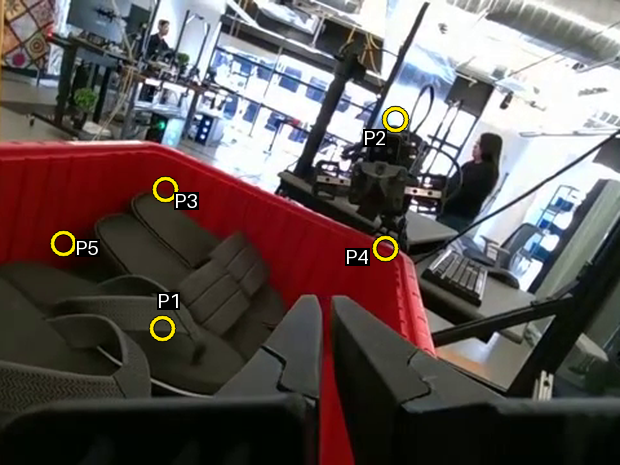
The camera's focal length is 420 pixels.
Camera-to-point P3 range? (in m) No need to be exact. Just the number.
0.65
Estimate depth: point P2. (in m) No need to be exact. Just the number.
1.24
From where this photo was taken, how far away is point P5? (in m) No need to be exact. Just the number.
0.49
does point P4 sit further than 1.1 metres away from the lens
Nope
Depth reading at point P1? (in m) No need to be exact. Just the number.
0.34
